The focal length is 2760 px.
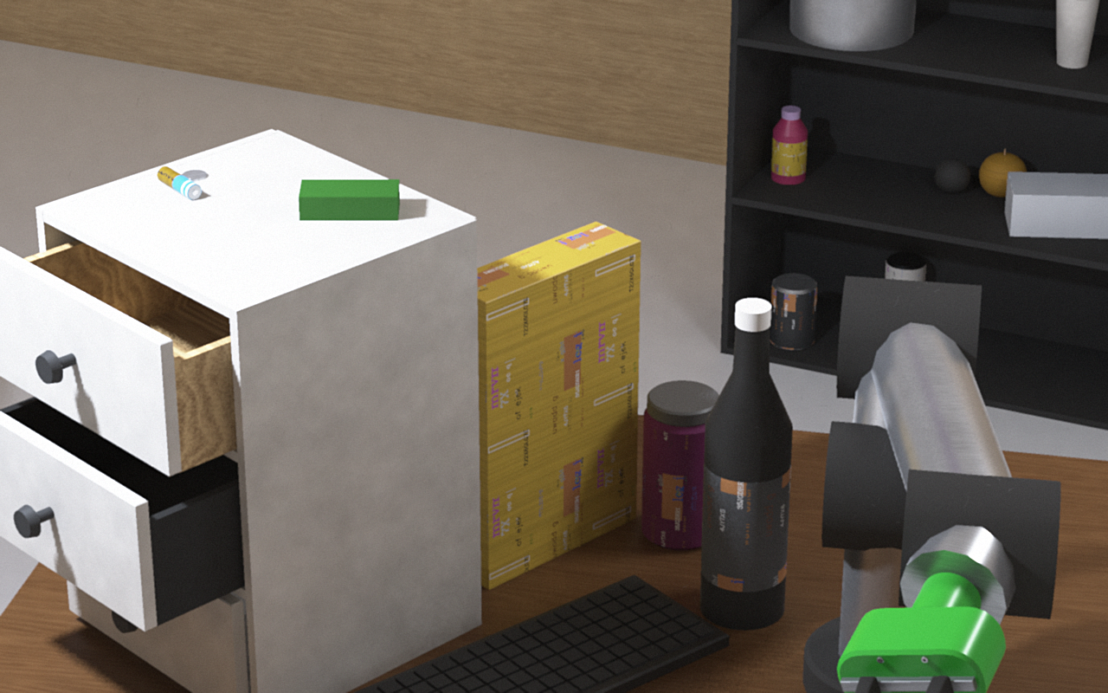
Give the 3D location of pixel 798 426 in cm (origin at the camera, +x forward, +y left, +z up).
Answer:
(433.1, -38.4, -12.6)

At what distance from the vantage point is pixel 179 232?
2255 millimetres

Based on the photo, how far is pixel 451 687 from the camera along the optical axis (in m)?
2.335

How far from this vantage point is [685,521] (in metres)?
2.547

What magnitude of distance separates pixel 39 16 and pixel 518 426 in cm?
358.5

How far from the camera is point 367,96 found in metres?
5.538

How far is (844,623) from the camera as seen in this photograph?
2.326 m

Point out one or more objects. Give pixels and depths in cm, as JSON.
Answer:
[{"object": "coin", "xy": [196, 174], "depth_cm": 235.7}, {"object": "jar", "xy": [674, 463], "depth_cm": 252.1}]

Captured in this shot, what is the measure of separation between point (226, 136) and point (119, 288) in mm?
3065

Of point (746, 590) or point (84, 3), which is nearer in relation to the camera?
point (746, 590)

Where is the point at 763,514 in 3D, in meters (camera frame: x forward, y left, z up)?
(2.395, -0.181, -0.146)

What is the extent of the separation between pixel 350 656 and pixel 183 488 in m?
0.208

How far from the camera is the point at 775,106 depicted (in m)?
4.543

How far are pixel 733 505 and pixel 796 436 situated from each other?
389mm

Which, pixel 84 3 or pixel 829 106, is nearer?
pixel 829 106

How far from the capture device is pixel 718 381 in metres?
4.467

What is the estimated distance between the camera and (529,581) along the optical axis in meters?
2.519
